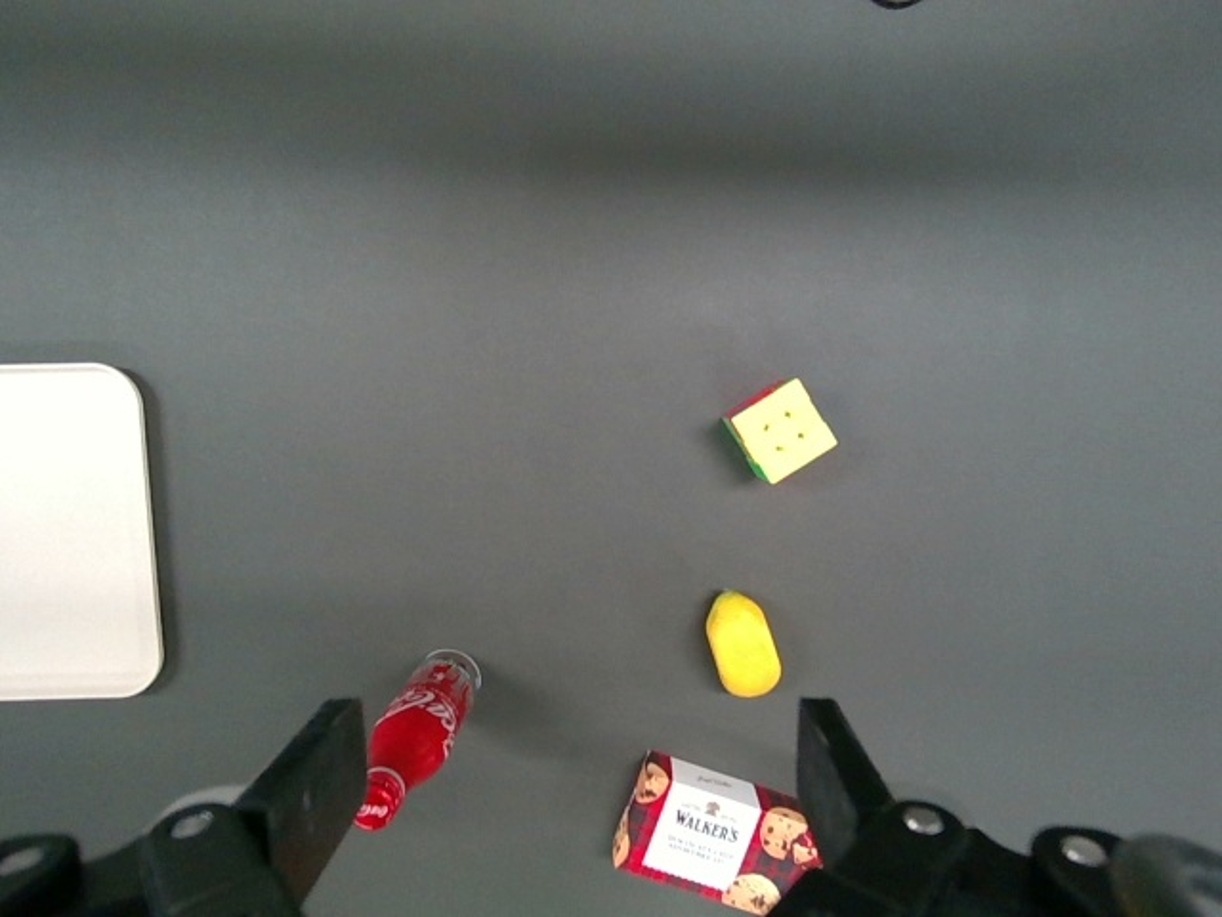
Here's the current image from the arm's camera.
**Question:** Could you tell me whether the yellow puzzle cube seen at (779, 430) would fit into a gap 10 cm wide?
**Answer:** Yes

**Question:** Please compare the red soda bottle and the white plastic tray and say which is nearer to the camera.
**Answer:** I'd say the red soda bottle.

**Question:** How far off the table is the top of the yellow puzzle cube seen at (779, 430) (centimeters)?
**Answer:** It reaches 5.2 cm.

